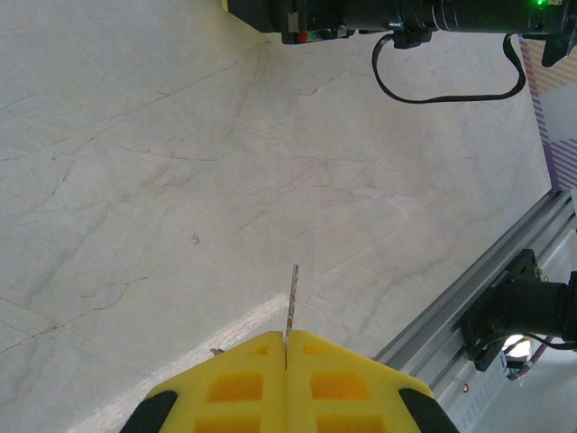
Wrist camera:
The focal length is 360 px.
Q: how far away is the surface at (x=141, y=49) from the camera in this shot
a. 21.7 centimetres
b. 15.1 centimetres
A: a. 21.7 centimetres
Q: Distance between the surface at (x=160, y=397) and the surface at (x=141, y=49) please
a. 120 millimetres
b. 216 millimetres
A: b. 216 millimetres
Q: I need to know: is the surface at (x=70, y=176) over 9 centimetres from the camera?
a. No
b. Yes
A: b. Yes
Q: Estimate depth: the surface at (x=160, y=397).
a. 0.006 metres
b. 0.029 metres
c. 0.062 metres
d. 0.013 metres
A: c. 0.062 metres
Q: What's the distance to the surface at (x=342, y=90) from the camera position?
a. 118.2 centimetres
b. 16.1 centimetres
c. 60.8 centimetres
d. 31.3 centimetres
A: d. 31.3 centimetres
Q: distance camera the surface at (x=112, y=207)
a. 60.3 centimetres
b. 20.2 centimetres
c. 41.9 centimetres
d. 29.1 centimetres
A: b. 20.2 centimetres
